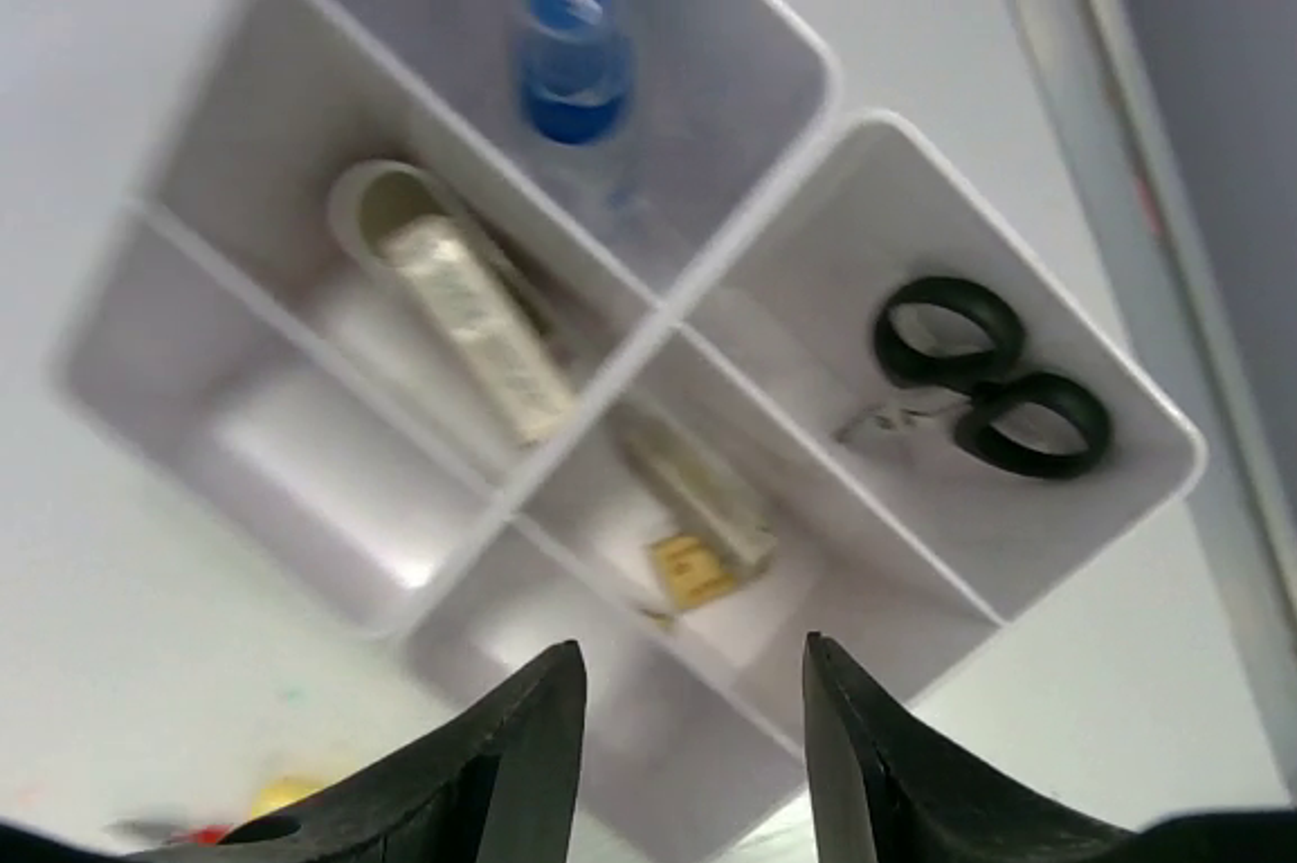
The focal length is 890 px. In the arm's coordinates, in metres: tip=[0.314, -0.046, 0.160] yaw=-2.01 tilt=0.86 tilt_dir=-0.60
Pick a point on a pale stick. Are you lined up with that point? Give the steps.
Pale stick: pixel (461, 293)
Going straight down, the gripper lands at: (660, 622)
Offset right in the picture ≈ -0.043 m
Offset up in the picture ≈ 0.075 m
Picture right, in the arm's axes = (cos(yaw), sin(yaw)) = (cos(-2.01), sin(-2.01)) = (-0.425, -0.905)
Picture up, in the arm's axes = (-sin(yaw), cos(yaw)) = (0.905, -0.425)
Move = offset right × picture right + offset up × picture up = -0.043 × (-0.425, -0.905) + 0.075 × (0.905, -0.425) = (0.086, 0.007) m
Target = tip + move = (0.314, -0.046) + (0.086, 0.007) = (0.400, -0.039) m
Distance to move = √(0.086² + 0.007²) = 0.086 m
Lined up (within 0.02 m)? 0.086 ≥ 0.02, so no
